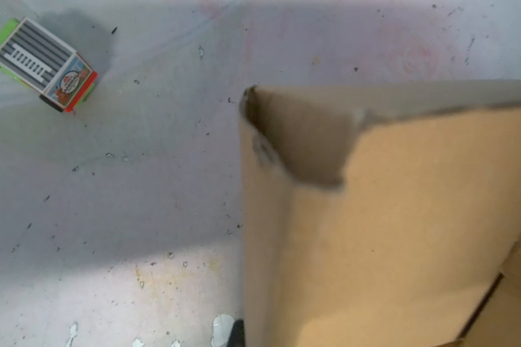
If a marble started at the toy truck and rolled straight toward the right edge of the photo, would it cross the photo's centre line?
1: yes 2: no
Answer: 1
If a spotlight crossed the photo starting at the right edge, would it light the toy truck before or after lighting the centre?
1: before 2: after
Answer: 2
